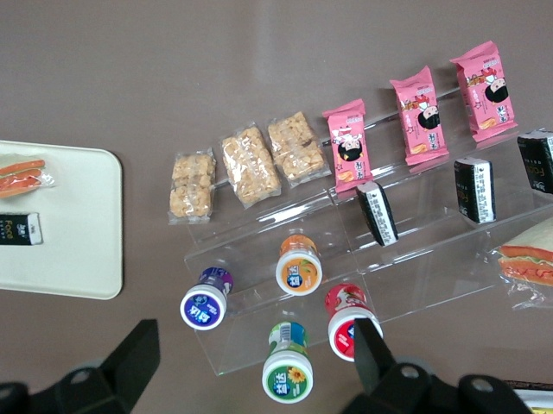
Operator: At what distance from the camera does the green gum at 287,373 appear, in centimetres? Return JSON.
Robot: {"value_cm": 35.1}
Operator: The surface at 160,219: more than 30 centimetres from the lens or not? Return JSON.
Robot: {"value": true}
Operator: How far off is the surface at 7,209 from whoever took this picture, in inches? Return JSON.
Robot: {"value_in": 22.6}
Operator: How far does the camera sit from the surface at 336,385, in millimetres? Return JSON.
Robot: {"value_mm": 617}
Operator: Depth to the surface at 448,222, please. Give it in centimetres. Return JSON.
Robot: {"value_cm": 54.5}
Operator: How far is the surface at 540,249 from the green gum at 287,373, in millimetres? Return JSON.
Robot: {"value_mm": 297}
